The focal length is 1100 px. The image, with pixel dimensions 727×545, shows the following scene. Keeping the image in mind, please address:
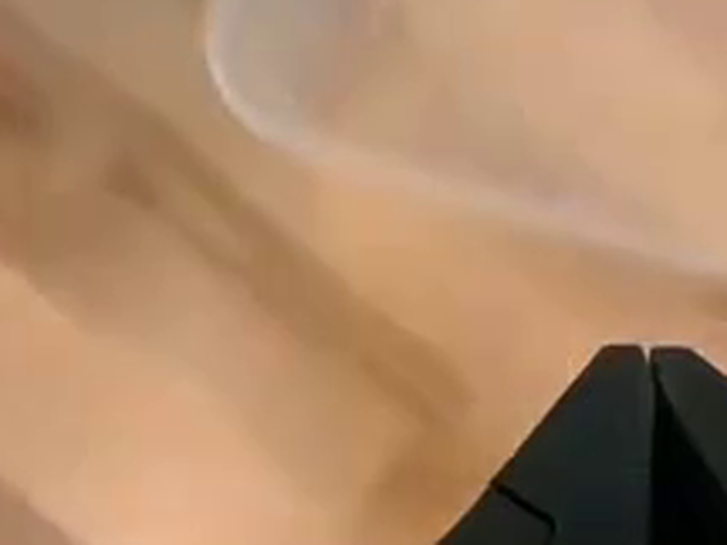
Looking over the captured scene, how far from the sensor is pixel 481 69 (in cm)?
33.0

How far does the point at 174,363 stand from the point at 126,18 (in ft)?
0.334

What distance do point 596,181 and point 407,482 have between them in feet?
0.340

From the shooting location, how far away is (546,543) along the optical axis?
0.067m

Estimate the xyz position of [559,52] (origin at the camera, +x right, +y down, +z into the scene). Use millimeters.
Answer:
(60, -67, 329)

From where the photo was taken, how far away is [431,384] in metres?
0.322

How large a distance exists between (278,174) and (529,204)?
7.4 cm

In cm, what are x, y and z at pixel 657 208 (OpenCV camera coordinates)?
(8.9, -1.9, 32.2)

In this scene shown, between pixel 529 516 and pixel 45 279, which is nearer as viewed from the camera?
pixel 529 516

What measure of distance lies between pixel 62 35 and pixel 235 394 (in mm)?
116

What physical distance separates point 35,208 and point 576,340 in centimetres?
15.9

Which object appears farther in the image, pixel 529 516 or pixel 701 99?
pixel 701 99

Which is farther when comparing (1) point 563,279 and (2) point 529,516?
(1) point 563,279

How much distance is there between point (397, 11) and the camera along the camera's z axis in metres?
0.332

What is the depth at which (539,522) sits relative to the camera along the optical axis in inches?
2.73

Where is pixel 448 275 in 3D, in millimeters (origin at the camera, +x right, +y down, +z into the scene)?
(26, 1, 325)

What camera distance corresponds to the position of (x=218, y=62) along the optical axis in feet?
1.096

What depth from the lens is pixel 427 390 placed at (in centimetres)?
32.2

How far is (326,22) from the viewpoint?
33.4cm

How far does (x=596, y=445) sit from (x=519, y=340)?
24.2 centimetres

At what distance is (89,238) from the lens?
0.331m
